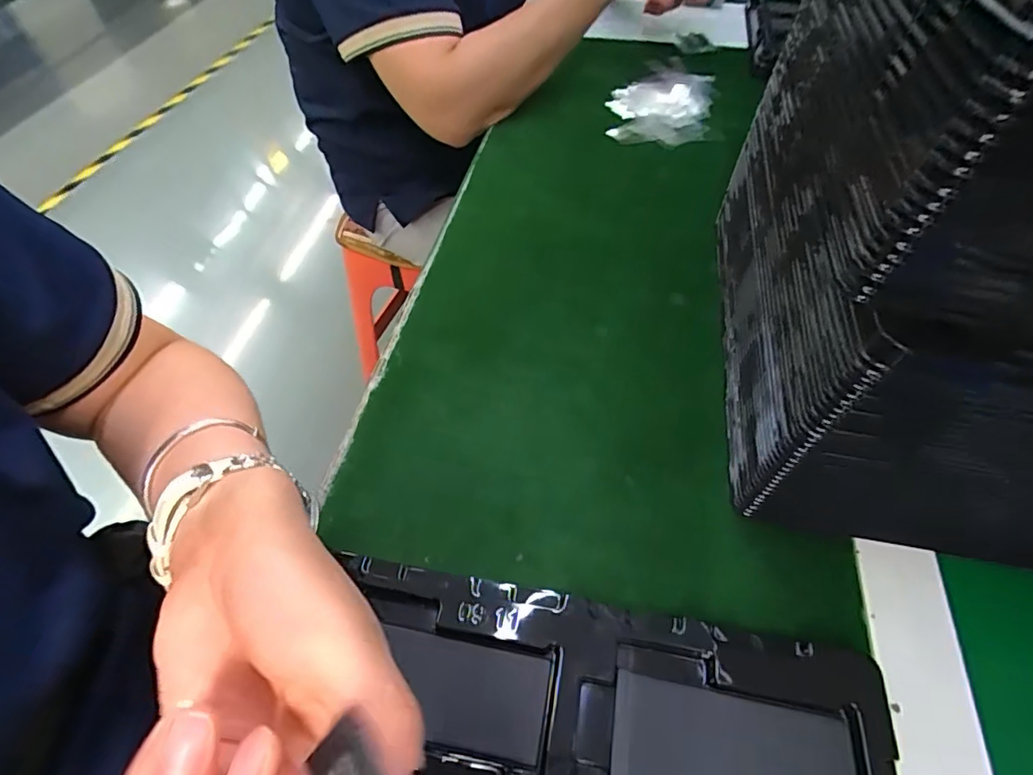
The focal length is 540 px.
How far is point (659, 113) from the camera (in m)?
0.599
